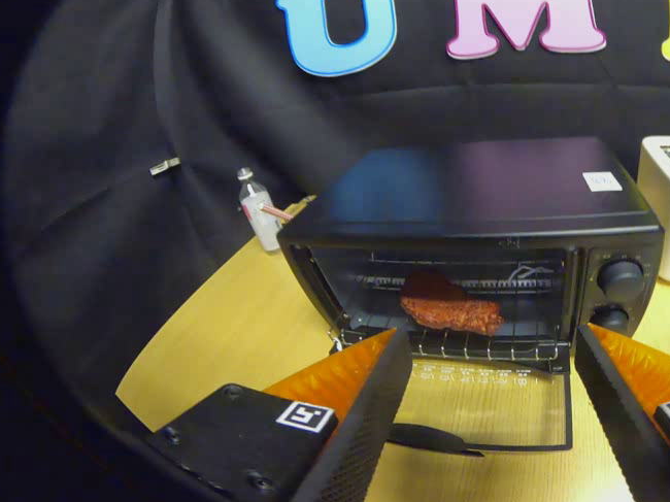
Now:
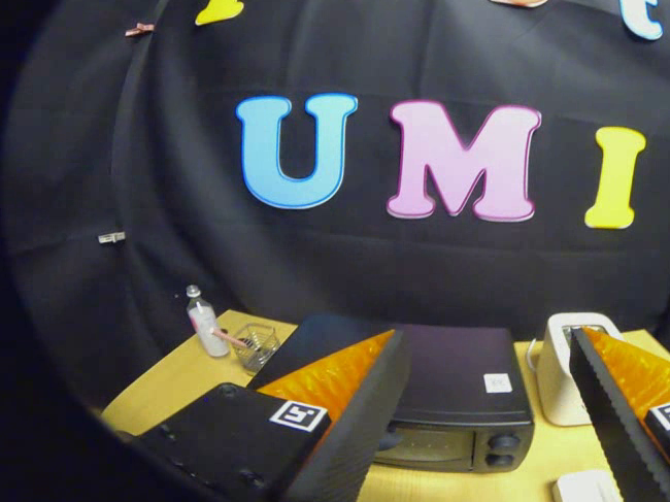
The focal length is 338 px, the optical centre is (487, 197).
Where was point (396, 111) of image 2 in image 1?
out of view
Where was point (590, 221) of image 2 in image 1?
[667, 54]
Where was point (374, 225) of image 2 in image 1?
[436, 73]
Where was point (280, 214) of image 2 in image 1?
[335, 86]
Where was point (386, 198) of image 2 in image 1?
[445, 42]
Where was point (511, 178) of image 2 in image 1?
[576, 9]
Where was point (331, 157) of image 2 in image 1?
[382, 15]
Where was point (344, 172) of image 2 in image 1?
[398, 25]
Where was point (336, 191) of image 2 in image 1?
[392, 43]
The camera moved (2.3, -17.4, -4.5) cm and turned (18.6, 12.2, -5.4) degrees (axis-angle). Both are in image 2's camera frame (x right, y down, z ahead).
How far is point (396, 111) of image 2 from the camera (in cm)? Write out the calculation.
Match in image 1: out of view, so can't triangulate
Depth ≈ 76.9 cm
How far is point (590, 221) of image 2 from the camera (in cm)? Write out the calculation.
Match in image 1: (667, 54)
Lens distortion: too large to triangulate
Depth ≈ 86.4 cm
